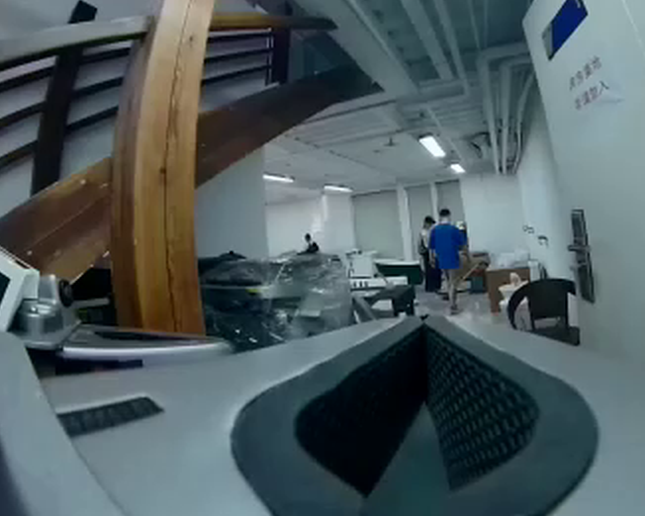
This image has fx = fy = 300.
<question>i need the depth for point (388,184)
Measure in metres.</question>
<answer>4.830 m</answer>
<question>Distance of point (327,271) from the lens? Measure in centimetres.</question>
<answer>144.7 cm</answer>
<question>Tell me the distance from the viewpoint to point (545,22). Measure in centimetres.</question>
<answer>64.3 cm</answer>
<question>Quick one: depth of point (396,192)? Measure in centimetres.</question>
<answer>488.7 cm</answer>
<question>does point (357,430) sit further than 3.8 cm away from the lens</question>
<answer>yes</answer>
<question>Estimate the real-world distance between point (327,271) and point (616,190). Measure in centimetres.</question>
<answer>120.5 cm</answer>
